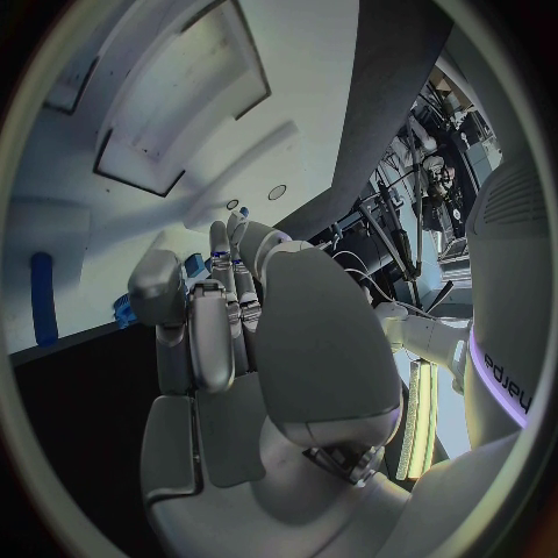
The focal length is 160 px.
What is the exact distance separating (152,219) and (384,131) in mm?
288

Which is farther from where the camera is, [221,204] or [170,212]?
[221,204]

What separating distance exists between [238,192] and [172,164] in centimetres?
7.1

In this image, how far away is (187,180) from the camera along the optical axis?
90 mm

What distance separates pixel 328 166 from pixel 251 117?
0.14 metres

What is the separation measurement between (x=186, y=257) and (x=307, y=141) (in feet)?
0.55

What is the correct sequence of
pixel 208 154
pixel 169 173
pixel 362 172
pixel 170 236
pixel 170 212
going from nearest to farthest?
pixel 169 173, pixel 208 154, pixel 170 212, pixel 170 236, pixel 362 172

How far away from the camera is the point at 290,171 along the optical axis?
0.14 m

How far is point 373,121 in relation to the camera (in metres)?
0.13

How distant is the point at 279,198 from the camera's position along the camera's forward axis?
18.0 centimetres

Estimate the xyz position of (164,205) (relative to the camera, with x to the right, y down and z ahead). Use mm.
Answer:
(-82, -44, 94)

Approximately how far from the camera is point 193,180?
0.09 metres

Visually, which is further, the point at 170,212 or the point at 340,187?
the point at 340,187

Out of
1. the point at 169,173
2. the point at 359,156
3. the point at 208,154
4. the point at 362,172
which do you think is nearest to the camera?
the point at 169,173

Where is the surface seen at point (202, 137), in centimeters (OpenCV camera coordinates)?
(-3.6, -5.6, 6.1)

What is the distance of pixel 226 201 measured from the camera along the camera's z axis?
0.13m

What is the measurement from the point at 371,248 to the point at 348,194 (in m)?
1.26

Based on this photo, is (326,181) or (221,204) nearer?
(221,204)

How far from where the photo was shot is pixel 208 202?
0.384 feet

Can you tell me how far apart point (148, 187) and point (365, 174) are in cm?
37.3

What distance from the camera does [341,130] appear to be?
125 millimetres

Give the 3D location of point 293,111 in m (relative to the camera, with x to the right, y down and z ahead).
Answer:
(0.013, -0.094, 0.085)

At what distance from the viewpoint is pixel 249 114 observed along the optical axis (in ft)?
0.24
